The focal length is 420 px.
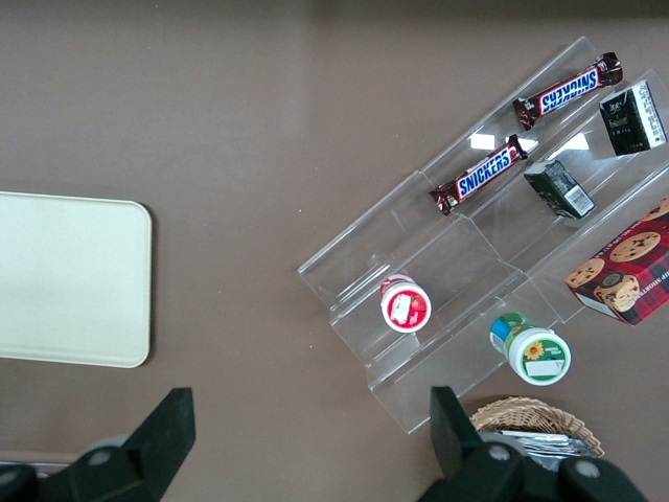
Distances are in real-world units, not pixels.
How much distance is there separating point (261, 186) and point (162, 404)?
49.3cm

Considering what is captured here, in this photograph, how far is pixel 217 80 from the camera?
581mm

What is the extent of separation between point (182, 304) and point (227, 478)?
0.28 m

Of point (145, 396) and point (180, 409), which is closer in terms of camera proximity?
point (180, 409)

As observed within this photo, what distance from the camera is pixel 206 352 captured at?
2.060ft

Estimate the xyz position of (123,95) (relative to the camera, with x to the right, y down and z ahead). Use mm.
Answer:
(-306, -215, 589)

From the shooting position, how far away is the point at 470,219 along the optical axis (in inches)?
22.72

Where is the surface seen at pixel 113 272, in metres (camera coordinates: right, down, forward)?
(-0.337, 0.036, 0.617)

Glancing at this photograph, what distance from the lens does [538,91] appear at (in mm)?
563

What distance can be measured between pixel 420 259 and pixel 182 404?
1.615ft

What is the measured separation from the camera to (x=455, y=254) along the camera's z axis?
596 millimetres

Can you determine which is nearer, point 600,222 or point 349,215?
point 600,222

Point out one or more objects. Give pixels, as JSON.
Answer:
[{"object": "cream tray", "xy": [63, 276]}]

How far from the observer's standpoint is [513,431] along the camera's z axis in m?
0.59

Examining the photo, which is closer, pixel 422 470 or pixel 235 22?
pixel 235 22

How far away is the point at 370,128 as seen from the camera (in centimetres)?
58.1

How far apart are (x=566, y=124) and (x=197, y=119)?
506 millimetres

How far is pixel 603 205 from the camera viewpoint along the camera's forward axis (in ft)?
1.82
